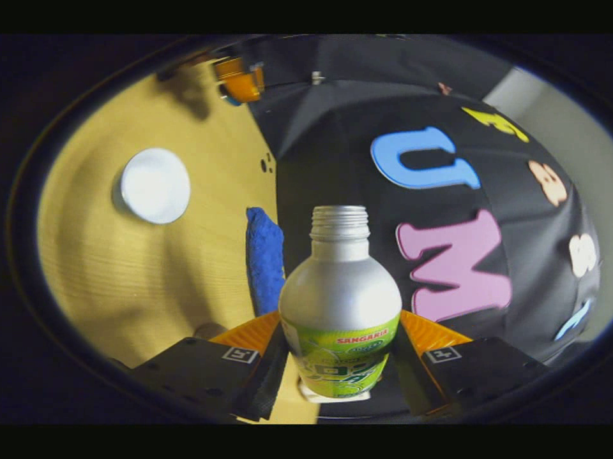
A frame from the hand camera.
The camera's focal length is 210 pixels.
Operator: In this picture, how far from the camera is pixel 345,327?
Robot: about 7.6 cm
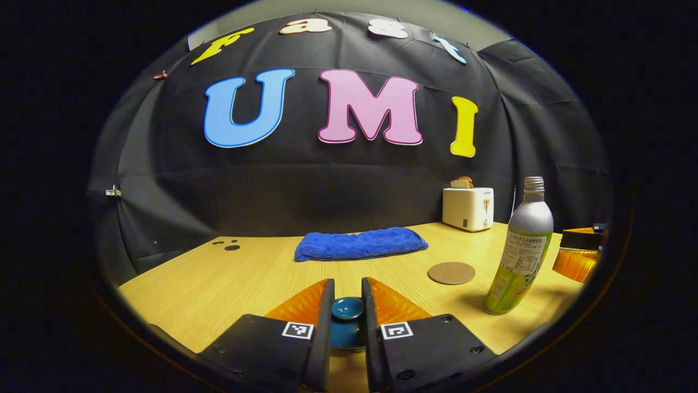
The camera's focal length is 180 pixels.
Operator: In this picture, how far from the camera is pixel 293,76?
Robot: about 42.4 cm
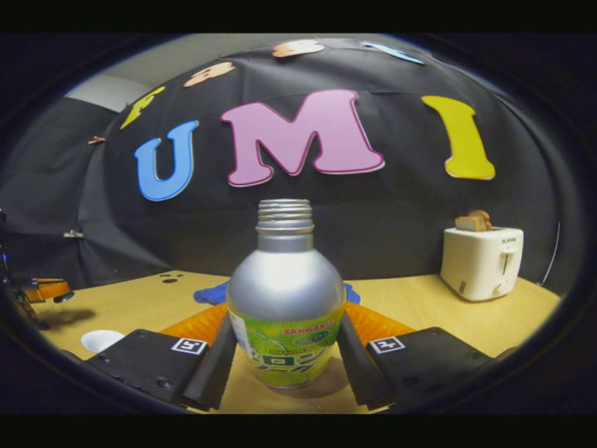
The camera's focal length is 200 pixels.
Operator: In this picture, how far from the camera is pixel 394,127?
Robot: about 36.2 cm
